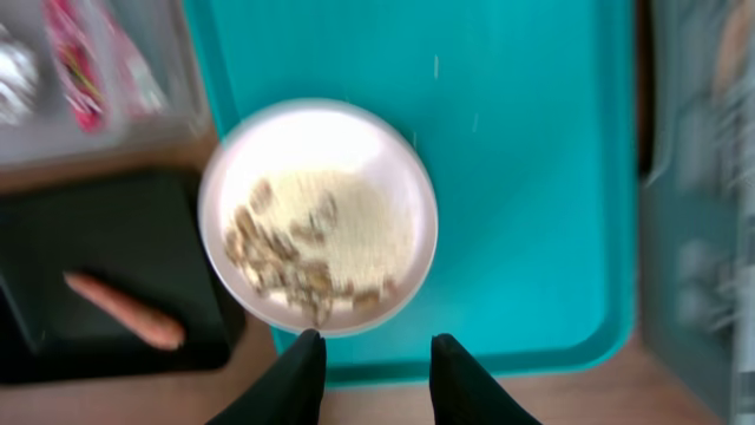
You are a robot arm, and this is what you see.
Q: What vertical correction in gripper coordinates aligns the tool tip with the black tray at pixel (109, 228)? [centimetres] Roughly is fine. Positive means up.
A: -10
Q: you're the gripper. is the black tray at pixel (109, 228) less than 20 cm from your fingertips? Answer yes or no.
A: no
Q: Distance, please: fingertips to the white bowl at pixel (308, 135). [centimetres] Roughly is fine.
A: 22
